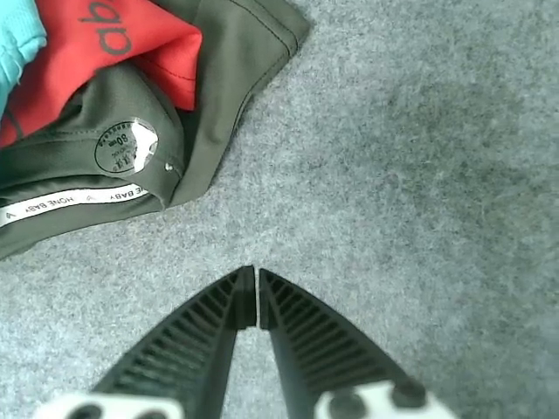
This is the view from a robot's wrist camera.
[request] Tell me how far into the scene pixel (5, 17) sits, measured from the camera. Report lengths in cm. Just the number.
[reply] 14.4
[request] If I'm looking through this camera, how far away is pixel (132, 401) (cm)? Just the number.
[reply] 7.5
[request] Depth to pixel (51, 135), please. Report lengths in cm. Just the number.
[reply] 19.1
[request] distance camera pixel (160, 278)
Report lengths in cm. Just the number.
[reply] 23.1
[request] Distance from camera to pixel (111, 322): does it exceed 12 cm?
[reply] yes
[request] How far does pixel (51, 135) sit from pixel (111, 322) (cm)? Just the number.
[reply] 11.3
